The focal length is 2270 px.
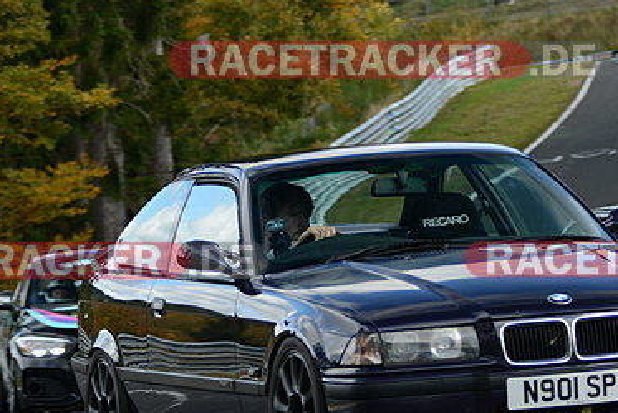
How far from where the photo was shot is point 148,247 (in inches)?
478

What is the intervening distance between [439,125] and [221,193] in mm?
39100

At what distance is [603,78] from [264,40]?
12076mm

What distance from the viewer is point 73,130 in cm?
4370

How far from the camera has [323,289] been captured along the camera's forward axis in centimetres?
1002

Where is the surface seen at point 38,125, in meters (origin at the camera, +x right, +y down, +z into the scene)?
(-4.81, -1.44, 40.61)

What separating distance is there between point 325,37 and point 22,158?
11378 millimetres

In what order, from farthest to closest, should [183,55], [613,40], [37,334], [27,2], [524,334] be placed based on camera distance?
[613,40], [183,55], [27,2], [37,334], [524,334]

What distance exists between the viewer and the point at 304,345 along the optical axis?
9809mm

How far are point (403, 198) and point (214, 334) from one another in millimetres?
1129

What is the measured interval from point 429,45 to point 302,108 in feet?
51.2

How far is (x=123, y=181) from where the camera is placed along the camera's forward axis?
151 feet

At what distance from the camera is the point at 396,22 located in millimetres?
56603

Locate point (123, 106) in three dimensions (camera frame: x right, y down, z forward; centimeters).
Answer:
(-369, -198, 4538)

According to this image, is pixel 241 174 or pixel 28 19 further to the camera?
pixel 28 19

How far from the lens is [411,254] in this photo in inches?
415

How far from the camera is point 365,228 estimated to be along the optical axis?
10932 mm

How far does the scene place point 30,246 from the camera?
38.4 meters

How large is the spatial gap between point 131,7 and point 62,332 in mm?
23961

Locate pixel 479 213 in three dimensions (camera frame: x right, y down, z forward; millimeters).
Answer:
(823, 32, 10917)

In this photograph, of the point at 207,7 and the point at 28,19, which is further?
the point at 207,7

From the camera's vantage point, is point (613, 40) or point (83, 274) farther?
point (613, 40)

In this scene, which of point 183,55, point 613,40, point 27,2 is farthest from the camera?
point 613,40
